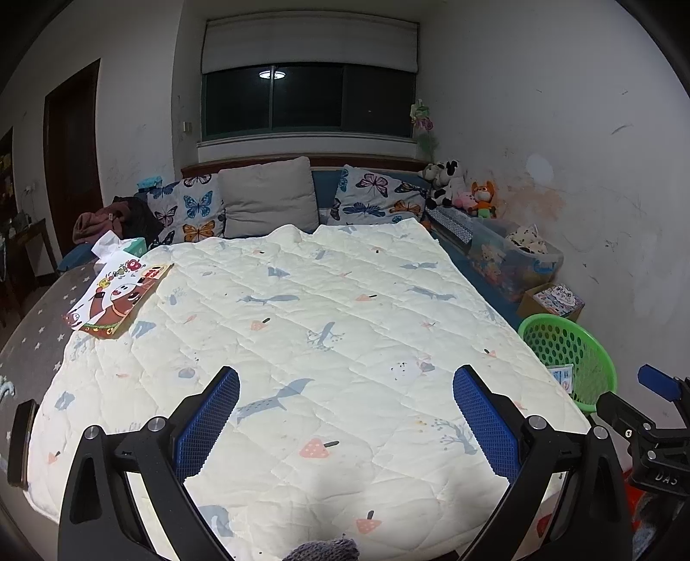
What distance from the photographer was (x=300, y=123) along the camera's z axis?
2.100m

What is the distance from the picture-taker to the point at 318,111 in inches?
81.29

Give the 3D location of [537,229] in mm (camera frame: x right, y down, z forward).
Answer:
(975, -325, 1047)

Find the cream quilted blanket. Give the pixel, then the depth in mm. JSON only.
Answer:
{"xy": [302, 310], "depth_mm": 413}

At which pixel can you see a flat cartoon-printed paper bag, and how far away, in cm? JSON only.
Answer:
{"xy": [116, 297], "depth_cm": 39.6}

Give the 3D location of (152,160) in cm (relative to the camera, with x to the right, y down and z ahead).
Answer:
(-142.3, -99.3, 140.4)

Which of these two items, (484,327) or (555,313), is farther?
(555,313)

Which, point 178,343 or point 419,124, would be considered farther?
point 419,124

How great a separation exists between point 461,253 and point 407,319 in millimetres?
1175

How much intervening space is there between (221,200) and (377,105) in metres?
1.750

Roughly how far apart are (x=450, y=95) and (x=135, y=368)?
7.647 feet

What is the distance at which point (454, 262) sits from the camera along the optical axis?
129.8cm

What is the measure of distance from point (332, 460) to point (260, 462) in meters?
0.069

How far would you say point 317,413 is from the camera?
0.262m

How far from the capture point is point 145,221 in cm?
135.4

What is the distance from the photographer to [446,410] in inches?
10.40

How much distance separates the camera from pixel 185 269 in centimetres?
51.2

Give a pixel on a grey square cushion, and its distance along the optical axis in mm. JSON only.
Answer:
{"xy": [269, 198], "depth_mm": 1508}

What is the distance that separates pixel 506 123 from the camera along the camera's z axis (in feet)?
3.538

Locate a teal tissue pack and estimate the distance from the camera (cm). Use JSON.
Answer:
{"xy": [135, 247], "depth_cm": 53.7}

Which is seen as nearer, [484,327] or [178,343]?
[178,343]
